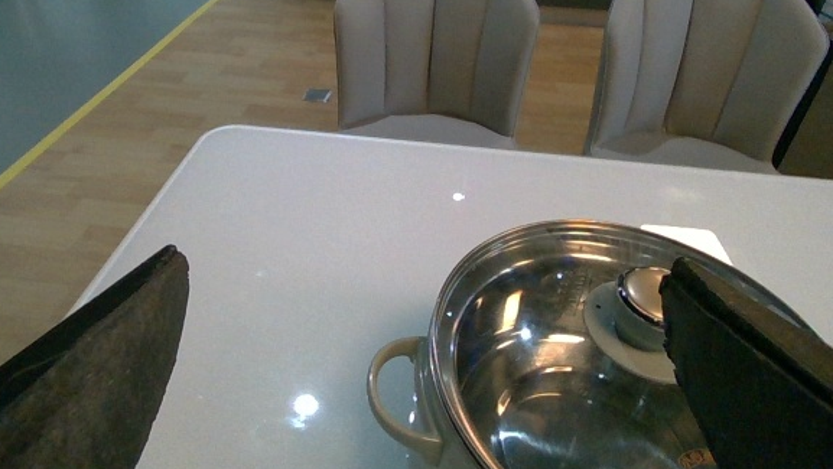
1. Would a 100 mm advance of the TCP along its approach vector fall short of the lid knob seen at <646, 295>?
Yes
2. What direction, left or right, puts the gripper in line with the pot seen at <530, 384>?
Right
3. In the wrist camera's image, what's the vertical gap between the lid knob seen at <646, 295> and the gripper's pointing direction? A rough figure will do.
157 mm down
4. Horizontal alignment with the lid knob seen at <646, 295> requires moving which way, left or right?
Right
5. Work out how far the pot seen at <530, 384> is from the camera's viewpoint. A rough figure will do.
432 mm
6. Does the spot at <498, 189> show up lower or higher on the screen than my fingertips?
Higher
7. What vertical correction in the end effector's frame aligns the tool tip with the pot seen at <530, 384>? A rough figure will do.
300 mm down
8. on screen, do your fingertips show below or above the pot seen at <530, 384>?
Above
